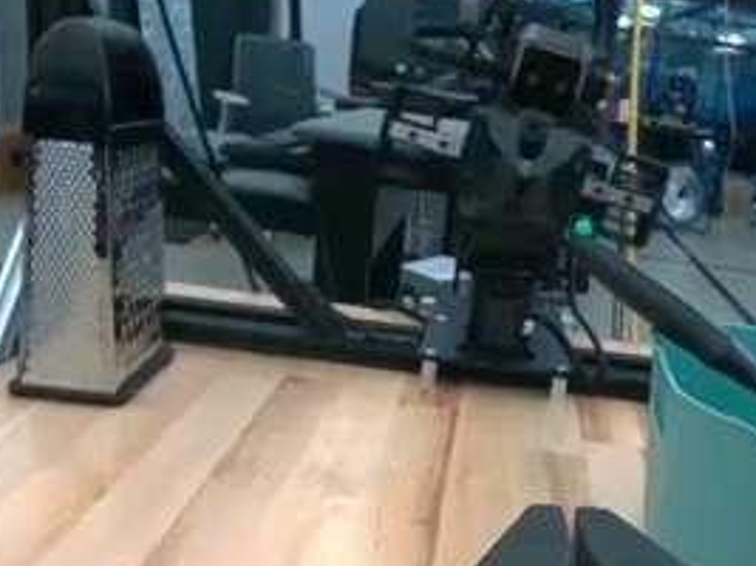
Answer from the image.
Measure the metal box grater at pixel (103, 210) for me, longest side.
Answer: roughly 0.248 metres
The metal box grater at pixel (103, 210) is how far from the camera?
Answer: roughly 0.587 metres
